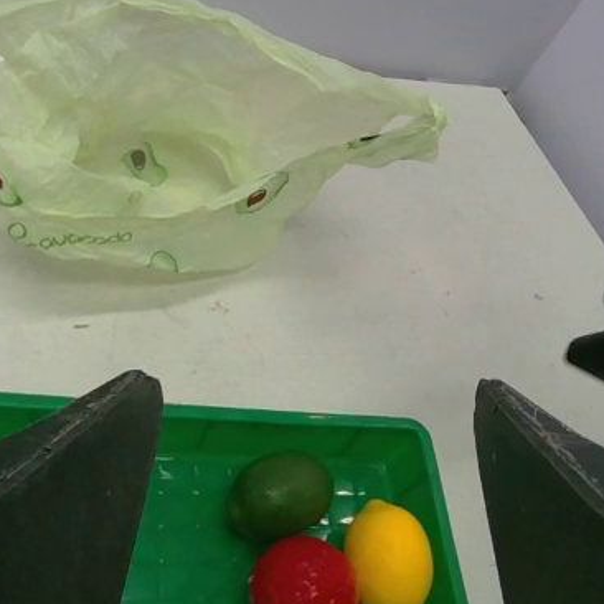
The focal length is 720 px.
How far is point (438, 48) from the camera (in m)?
1.010
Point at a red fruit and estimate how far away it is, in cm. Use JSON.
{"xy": [304, 601], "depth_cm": 47.1}
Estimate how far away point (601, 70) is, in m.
1.017
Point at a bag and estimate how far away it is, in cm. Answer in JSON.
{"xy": [159, 127], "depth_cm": 69.9}
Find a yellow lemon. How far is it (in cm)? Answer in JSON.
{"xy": [386, 543], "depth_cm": 52.7}
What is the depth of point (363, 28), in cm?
93.2
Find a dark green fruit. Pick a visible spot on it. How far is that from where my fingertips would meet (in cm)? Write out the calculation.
Where the fingertips would meet: at (313, 391), depth ≈ 14.9 cm
Dark green fruit: at (281, 490), depth ≈ 51.7 cm
Ahead = object depth − fingertip depth = 51.7 − 14.9 = 36.8 cm
Right of the fingertips ≈ -3.6 cm
Down from the fingertips ≈ 11.4 cm
Distance = √(ahead² + right² + down²) = √(36.8² + (-3.6)² + 11.4²) = 38.7 cm
